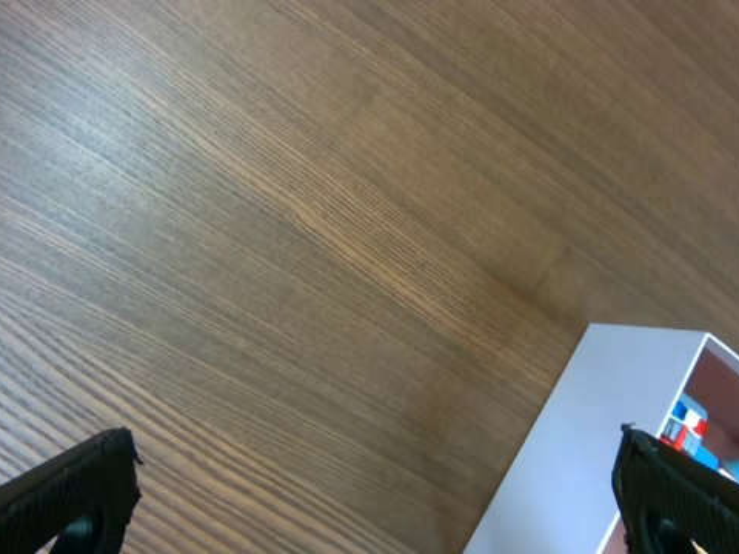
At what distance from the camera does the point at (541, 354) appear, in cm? 33.3cm
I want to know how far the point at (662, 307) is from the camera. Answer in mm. 362mm
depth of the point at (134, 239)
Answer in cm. 27.4cm
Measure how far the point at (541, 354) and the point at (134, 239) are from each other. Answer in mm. 261mm
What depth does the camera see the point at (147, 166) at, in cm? 27.8cm
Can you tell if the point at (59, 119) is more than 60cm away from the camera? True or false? false
